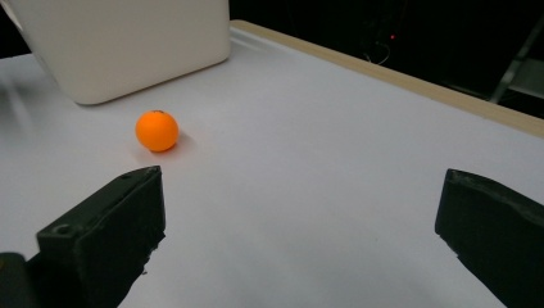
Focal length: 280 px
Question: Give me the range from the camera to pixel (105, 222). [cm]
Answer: Maybe 5.4cm.

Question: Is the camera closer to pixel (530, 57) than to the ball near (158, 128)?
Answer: no

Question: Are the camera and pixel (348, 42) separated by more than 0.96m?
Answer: yes

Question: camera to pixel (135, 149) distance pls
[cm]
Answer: Roughly 28.7cm.

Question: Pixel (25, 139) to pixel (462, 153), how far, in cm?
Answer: About 46.3cm, straight-line.

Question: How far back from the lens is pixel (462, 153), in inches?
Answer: It's about 11.2in away.

